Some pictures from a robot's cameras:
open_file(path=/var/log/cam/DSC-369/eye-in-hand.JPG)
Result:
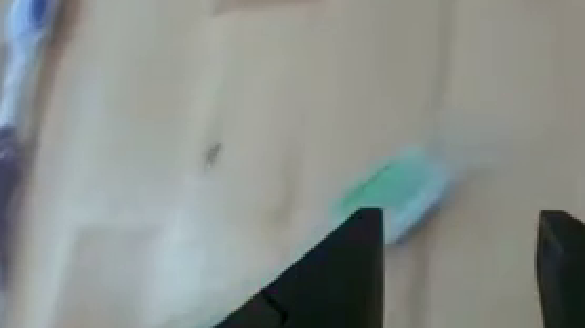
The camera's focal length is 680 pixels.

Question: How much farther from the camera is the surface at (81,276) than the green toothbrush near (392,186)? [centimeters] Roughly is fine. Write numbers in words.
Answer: seven centimetres

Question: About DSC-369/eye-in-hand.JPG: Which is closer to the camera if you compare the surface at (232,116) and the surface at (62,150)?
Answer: the surface at (232,116)

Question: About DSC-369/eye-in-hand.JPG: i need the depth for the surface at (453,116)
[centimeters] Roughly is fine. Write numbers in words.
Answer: seventeen centimetres

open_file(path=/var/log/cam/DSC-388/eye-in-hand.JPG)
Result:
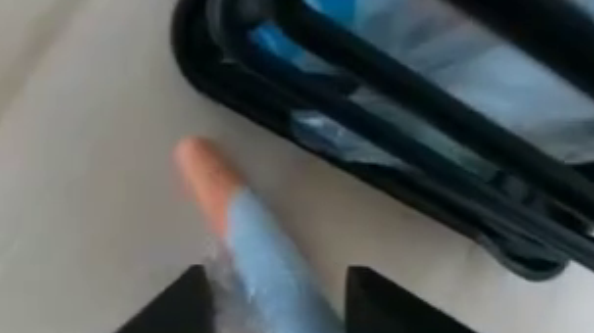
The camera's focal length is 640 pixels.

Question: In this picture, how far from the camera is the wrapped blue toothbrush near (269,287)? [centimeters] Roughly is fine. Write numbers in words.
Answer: nine centimetres

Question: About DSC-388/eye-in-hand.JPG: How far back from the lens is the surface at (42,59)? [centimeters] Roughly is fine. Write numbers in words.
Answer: eight centimetres

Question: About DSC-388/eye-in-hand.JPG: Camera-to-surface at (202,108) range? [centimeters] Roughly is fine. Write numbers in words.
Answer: nine centimetres

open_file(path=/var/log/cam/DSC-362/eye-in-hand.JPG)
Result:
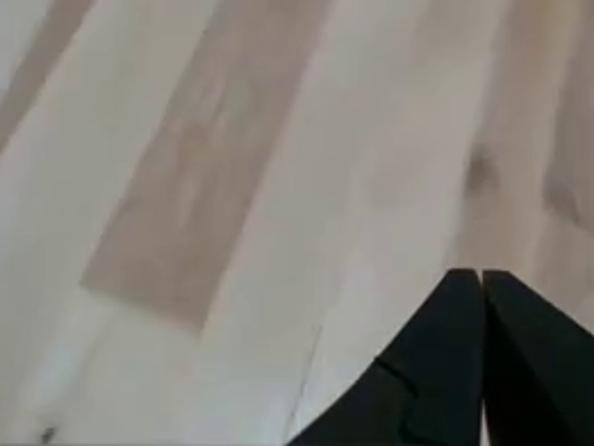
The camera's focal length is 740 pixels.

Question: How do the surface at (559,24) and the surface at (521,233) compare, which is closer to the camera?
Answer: the surface at (521,233)

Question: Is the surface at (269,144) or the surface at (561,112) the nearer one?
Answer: the surface at (269,144)

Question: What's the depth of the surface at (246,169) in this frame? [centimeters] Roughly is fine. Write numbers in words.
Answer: thirty-one centimetres

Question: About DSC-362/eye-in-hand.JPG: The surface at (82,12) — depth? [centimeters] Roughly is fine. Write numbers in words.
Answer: thirty-one centimetres

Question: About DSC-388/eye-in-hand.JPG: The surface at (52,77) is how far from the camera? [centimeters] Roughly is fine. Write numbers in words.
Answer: eight centimetres

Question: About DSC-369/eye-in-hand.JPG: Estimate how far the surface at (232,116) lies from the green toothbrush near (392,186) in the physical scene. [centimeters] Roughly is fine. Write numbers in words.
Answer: seven centimetres

